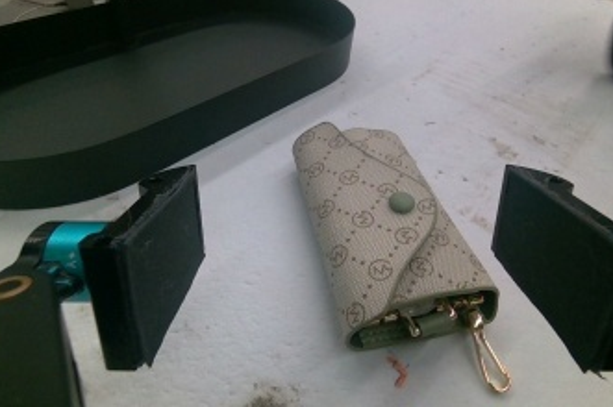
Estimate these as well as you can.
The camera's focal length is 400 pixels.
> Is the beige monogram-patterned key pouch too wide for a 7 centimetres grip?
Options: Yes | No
No
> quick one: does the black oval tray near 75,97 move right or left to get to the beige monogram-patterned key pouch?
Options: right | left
right
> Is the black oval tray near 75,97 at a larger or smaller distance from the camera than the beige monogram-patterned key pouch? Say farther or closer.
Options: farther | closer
farther
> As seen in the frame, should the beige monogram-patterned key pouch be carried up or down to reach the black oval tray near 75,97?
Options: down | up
up
